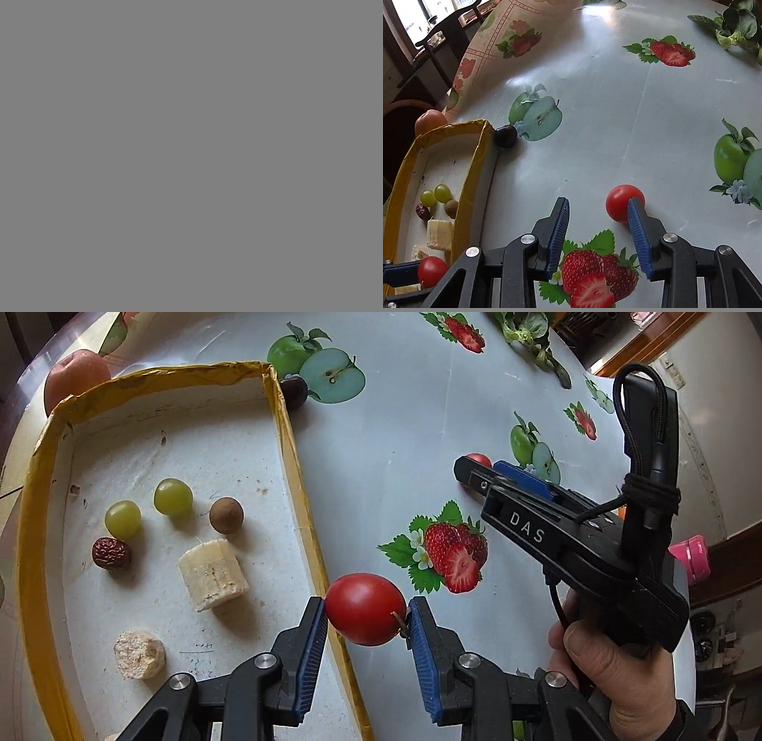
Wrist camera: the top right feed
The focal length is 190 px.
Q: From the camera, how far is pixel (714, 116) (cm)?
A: It's about 15.0 centimetres away.
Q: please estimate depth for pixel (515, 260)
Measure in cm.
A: It's about 6.6 centimetres away.
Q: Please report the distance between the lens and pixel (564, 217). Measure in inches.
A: Estimated at 4.1 inches.
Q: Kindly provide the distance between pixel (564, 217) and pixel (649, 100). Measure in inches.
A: About 5.8 inches, straight-line.
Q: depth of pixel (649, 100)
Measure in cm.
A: It's about 18.1 centimetres away.
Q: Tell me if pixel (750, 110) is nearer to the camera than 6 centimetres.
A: No.
